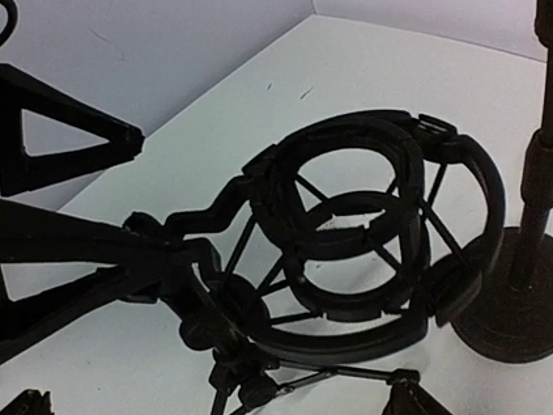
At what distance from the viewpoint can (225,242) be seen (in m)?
0.426

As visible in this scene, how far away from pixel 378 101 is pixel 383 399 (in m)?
0.337

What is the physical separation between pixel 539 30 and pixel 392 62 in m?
0.408

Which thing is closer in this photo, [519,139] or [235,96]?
[519,139]

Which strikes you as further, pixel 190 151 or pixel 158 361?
pixel 190 151

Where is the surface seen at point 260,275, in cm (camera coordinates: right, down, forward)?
(-1.3, 5.9, 38.8)

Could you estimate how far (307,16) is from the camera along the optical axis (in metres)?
0.737

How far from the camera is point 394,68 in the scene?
540mm

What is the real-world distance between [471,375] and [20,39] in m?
0.557

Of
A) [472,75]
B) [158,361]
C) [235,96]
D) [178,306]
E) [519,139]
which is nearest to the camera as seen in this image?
[178,306]

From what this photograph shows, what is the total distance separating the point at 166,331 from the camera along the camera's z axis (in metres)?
0.374

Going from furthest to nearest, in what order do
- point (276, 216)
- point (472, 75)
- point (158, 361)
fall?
point (472, 75) → point (158, 361) → point (276, 216)

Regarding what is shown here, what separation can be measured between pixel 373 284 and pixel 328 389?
91 millimetres

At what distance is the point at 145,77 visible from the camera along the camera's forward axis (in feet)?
1.893

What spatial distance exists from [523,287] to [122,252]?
276 mm

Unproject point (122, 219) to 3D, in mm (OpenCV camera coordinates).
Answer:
(-177, 14, 497)

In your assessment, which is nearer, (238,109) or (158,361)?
(158,361)

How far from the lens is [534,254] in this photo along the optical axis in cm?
26.2

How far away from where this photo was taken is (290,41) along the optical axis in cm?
66.9

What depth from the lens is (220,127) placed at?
563 mm

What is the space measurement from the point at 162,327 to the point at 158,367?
3.9cm

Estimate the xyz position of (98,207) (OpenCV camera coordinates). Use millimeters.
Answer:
(-220, 1, 527)

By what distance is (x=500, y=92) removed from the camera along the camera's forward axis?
1.487 feet
